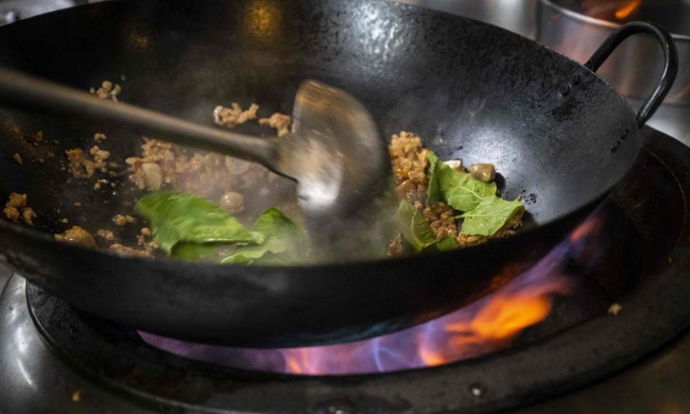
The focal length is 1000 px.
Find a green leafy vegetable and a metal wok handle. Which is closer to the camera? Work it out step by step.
Green leafy vegetable: at (191, 221), depth ~ 61.9 cm
Metal wok handle: at (667, 62), depth ~ 55.4 cm
Compare the depths: 55.4 < 61.9
Answer: metal wok handle
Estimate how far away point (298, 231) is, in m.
0.622
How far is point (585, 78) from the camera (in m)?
0.603
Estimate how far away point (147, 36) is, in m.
0.718
